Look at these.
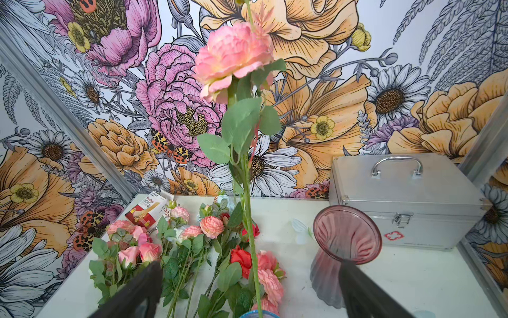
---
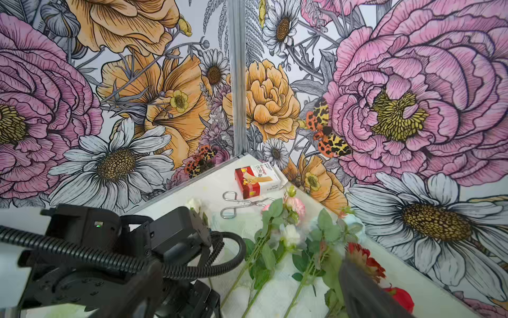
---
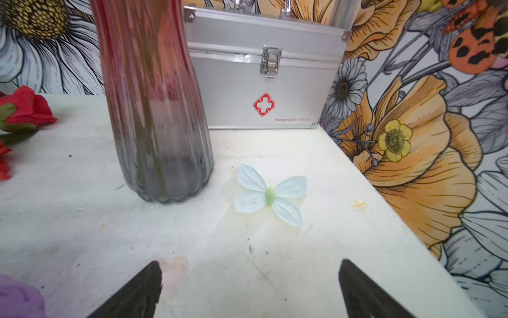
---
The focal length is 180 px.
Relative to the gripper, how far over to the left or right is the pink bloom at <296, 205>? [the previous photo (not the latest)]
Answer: About 12.2 centimeters to the right.
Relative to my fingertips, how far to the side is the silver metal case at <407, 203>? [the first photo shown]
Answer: 32.5 centimeters to the right, more or less.
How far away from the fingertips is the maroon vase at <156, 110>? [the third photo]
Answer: roughly 13.7 centimeters
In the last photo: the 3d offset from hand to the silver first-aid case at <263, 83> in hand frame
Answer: It's 2.1 centimeters to the right, 7.1 centimeters up and 26.3 centimeters forward.
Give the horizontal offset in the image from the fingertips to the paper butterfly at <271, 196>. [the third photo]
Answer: Just about 2.7 centimeters to the right.
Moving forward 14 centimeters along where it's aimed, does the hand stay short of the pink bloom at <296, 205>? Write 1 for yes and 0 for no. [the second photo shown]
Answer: 1
